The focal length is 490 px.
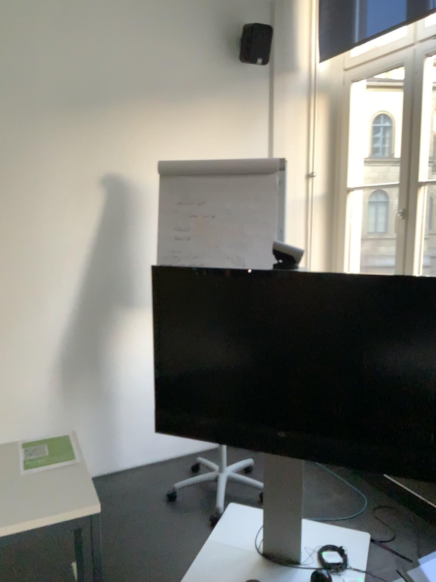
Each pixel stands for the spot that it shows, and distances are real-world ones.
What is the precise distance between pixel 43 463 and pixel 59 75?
2.05 m

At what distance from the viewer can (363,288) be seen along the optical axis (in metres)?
1.98

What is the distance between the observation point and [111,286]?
2992 millimetres

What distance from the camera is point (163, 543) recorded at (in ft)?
8.00

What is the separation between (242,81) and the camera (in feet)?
10.6

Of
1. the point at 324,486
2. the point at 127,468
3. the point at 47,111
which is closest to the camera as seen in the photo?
the point at 47,111

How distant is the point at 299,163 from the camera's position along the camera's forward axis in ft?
11.4

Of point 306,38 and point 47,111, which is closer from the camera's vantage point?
point 47,111

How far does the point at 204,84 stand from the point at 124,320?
1.58m

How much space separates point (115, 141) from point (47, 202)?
1.78ft

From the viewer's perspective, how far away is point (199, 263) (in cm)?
272

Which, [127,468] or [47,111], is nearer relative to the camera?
[47,111]

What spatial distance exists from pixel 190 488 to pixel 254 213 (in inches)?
63.8

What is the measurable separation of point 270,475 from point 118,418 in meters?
1.22

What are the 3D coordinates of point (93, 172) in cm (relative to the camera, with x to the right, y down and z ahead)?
(-73, -65, 286)

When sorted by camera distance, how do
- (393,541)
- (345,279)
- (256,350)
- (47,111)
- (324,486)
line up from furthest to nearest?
(324,486), (47,111), (393,541), (256,350), (345,279)

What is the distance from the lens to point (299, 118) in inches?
135

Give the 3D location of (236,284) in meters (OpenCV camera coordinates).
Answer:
(0.09, 0.00, 2.18)

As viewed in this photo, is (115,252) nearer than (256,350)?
No

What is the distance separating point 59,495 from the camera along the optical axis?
1601 mm

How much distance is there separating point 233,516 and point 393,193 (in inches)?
105

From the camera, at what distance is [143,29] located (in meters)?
2.88

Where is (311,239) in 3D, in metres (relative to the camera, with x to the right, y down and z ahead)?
(0.70, -0.34, 3.62)
